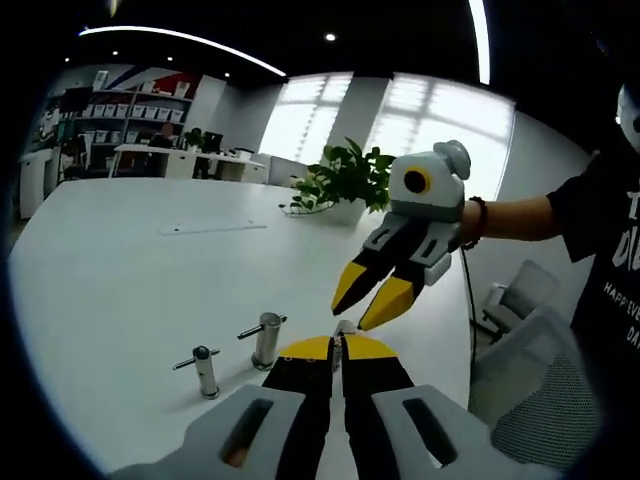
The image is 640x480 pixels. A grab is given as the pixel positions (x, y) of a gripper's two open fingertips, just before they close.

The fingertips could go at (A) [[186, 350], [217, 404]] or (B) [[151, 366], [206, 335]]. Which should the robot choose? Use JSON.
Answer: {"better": "A", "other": "misses"}

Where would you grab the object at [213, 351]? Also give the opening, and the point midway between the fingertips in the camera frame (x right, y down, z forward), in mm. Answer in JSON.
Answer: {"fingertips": [[191, 354], [223, 395]], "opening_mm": 46, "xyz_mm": [-99, 102, 119]}

